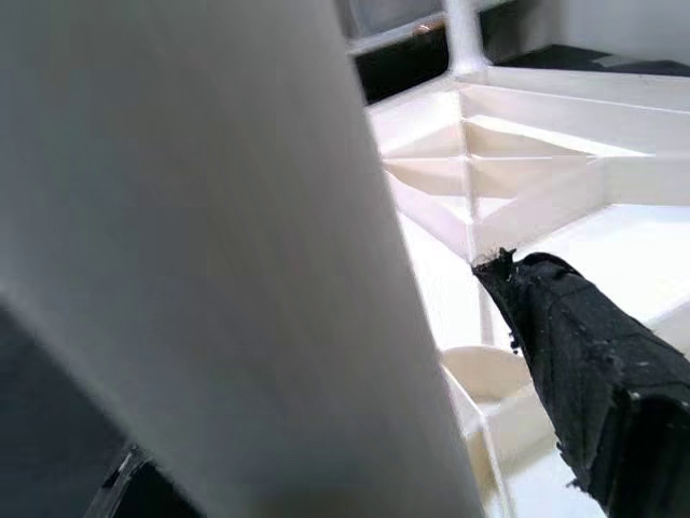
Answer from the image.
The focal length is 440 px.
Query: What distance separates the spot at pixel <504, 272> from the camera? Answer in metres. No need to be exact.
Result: 0.09 metres.
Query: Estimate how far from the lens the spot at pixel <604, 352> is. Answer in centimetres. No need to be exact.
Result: 6 centimetres.
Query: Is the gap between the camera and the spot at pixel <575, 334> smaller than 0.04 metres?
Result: No.
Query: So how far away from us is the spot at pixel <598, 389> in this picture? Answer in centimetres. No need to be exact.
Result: 6 centimetres.
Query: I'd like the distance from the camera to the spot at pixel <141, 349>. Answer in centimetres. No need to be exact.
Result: 5 centimetres.
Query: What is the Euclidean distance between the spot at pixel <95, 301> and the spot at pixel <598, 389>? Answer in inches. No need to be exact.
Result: 3 inches.
